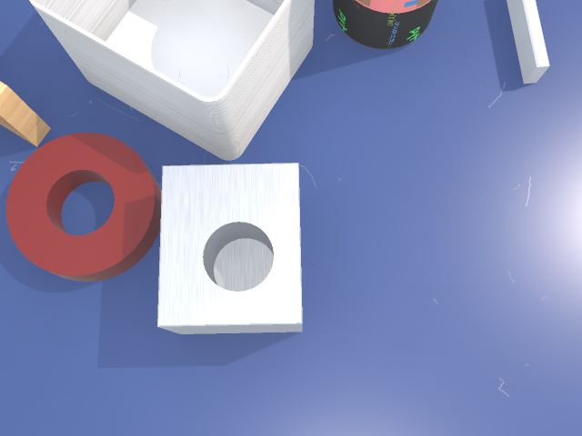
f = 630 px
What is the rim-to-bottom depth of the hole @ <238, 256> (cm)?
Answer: 3cm.
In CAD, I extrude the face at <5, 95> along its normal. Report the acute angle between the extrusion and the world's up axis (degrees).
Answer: 89°.
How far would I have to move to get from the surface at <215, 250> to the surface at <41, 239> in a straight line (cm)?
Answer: 8cm.
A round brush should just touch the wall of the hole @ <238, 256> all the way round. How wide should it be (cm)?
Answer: 3cm.
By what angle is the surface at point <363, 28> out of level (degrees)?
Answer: 90°.
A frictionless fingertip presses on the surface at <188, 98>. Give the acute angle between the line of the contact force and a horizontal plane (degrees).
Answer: 1°.
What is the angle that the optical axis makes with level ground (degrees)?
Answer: 76°.
